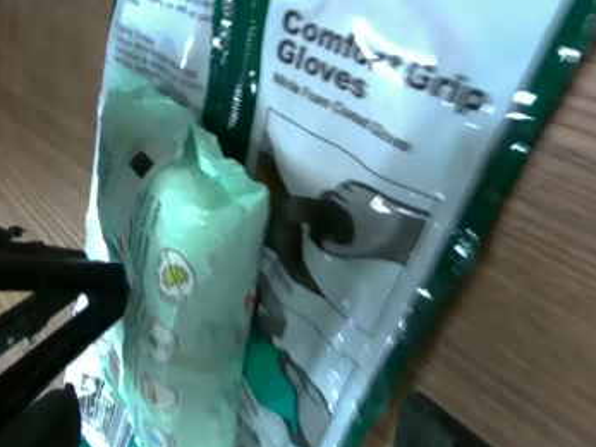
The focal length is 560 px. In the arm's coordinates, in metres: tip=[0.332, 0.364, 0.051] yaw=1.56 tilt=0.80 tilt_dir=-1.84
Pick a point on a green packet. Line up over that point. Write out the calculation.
Green packet: at (404, 23)
Going straight down, the gripper lands at: (396, 322)
Offset right in the picture ≈ -0.002 m
Offset up in the picture ≈ 0.067 m
Picture right, in the arm's axes = (cos(yaw), sin(yaw)) = (cos(1.56), sin(1.56)) = (0.011, 1.000)
Picture up, in the arm's axes = (-sin(yaw), cos(yaw)) = (-1.000, 0.011)
Move = offset right · picture right + offset up · picture up = -0.002 · (0.011, 1.000) + 0.067 · (-1.000, 0.011) = (-0.067, -0.001) m
New position = tip + move = (0.332, 0.364) + (-0.067, -0.001) = (0.265, 0.363) m
Distance to move = √((-0.067)² + (-0.001)²) = 0.067 m
Lined up before moving (within 0.02 m)? 0.067 ≥ 0.02, so no
